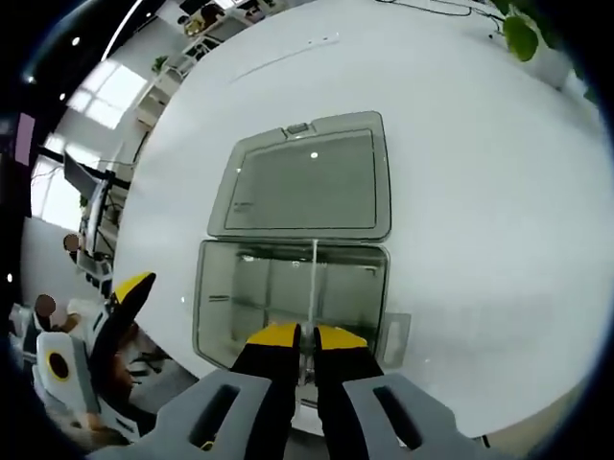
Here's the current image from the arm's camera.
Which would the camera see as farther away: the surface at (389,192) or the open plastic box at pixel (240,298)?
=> The open plastic box at pixel (240,298)
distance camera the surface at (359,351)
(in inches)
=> Around 3.1 in
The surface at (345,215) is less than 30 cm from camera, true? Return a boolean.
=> True
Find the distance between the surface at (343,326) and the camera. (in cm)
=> Around 15.2 cm
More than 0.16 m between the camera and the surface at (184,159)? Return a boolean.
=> True
